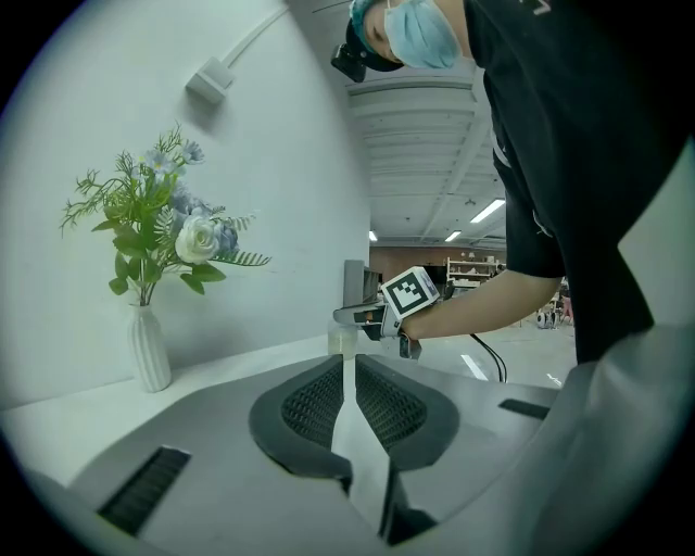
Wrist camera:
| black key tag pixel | no black key tag in this image |
